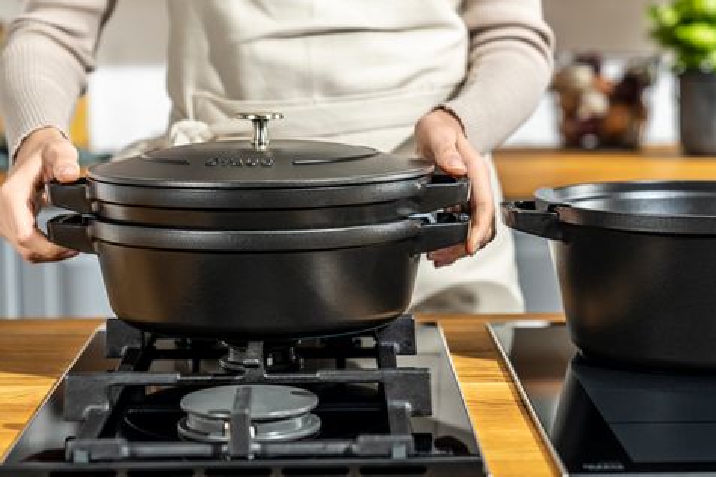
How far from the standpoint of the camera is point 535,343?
3.62 feet

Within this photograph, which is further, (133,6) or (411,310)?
(133,6)

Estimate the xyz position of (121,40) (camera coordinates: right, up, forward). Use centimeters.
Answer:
(-52, 44, 293)

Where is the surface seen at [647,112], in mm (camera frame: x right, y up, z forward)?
(601, 262, 2761)

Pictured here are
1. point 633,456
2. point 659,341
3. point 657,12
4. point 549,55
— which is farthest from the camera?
point 657,12

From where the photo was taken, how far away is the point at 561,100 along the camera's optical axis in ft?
9.13

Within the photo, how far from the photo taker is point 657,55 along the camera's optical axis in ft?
9.30

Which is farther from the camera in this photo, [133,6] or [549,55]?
[133,6]

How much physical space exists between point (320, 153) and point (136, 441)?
0.24m

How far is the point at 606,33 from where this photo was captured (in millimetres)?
2936

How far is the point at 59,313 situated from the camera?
2.37 metres

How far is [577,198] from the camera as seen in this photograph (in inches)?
42.6

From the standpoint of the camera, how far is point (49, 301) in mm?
2367

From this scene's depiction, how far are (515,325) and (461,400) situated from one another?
31 centimetres

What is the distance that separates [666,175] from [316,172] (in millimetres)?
1649

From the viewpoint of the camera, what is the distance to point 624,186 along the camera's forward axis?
112 cm

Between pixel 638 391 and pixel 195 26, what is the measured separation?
2.63ft

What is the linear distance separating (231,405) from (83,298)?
5.31 feet

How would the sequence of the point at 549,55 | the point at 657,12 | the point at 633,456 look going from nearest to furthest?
the point at 633,456
the point at 549,55
the point at 657,12

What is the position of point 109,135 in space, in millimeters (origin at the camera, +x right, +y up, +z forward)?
(-554, 231, 2959)

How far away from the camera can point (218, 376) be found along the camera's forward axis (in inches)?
34.4

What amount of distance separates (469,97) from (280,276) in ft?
1.75

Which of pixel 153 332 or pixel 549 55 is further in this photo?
pixel 549 55
